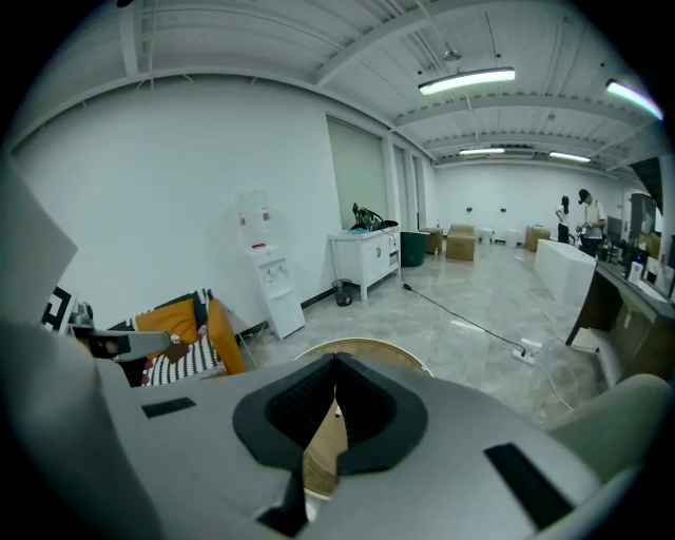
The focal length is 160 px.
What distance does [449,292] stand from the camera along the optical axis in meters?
1.812

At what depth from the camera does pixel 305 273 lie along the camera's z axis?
6.147 ft

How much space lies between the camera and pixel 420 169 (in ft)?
12.897

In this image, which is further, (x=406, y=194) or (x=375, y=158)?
(x=406, y=194)

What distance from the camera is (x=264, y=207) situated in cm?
118.8

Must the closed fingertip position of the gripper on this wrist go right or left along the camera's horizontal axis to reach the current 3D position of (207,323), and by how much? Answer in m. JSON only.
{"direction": "left", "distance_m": 1.050}

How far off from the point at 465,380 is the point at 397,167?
13.857ft

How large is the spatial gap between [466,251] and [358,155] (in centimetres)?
281.2

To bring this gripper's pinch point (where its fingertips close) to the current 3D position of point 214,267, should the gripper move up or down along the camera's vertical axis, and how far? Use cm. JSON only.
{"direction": "up", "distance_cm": 13.5}

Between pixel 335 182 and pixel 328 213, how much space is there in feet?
1.493

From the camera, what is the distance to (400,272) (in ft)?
8.386

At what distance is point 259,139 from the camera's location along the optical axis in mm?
1221

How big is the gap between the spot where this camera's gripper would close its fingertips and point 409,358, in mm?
628

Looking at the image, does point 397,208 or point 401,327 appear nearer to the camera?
point 401,327

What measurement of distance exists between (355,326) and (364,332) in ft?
0.410

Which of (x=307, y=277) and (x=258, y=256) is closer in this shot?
(x=258, y=256)

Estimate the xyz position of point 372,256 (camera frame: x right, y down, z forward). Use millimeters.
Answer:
(435, -241, 1922)

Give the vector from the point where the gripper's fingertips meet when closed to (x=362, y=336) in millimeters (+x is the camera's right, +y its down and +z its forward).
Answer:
(229, 482, 1255)

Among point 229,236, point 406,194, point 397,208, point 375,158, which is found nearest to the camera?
point 229,236

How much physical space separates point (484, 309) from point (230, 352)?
2.298m

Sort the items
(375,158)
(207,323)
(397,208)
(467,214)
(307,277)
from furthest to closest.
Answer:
1. (467,214)
2. (397,208)
3. (375,158)
4. (307,277)
5. (207,323)

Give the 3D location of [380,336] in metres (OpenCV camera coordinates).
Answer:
(0.375, 0.527, 1.326)

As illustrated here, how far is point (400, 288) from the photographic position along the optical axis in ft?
6.983

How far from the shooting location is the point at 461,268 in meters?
2.479

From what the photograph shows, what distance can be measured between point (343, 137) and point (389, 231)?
1720mm

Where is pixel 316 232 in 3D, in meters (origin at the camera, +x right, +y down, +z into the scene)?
(-0.245, -0.532, 1.888)

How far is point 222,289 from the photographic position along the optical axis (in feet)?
4.224
